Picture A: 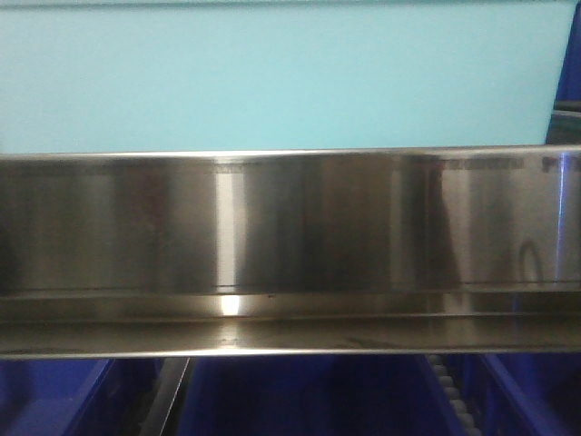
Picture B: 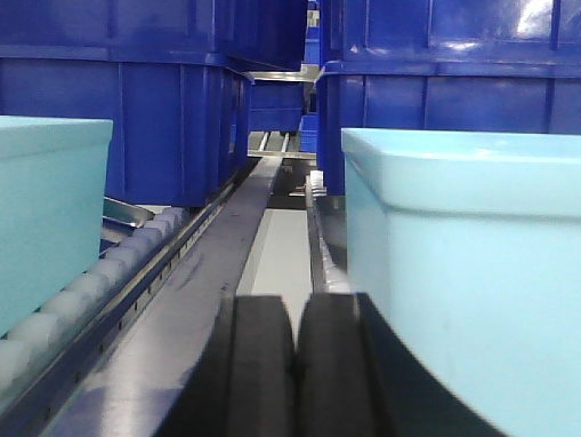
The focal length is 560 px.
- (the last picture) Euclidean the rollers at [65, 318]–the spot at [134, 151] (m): 0.291
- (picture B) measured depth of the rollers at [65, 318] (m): 0.340
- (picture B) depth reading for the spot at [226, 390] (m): 0.084
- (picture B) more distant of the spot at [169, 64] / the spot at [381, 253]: spot at [169, 64]
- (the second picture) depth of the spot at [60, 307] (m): 0.346
